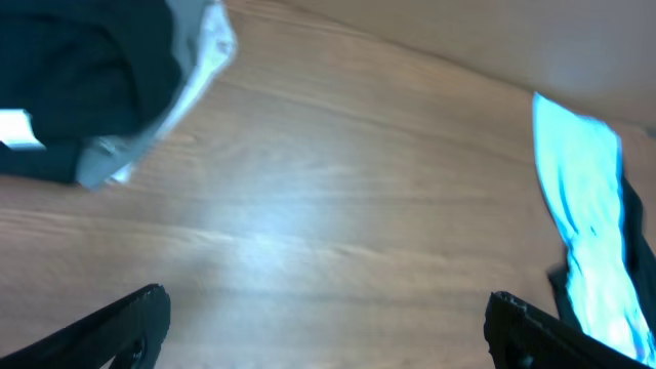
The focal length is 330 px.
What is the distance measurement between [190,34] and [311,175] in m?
0.240

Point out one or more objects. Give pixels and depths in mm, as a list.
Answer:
- folded black T-shirt [71,71]: 288 mm
- white label [15,129]: 285 mm

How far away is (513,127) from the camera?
686mm

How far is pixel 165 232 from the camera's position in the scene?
41.1 centimetres

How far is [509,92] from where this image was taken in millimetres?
703

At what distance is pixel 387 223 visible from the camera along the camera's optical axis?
0.533 metres

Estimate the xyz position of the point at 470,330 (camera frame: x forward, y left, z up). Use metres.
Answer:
(0.555, -0.238, -0.244)

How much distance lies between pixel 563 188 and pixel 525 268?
206 mm

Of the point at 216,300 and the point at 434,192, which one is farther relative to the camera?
the point at 434,192

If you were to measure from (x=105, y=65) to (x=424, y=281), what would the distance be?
50.5cm

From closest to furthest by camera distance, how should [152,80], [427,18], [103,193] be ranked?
[152,80], [103,193], [427,18]

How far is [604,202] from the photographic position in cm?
71.7

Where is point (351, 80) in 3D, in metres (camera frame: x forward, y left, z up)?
(0.557, -0.036, 0.175)

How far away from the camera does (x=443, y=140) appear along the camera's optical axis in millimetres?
608

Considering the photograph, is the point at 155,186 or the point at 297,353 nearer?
the point at 155,186

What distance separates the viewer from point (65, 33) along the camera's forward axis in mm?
288

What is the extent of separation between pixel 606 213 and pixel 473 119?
0.376 meters

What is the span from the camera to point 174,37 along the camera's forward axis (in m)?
0.320
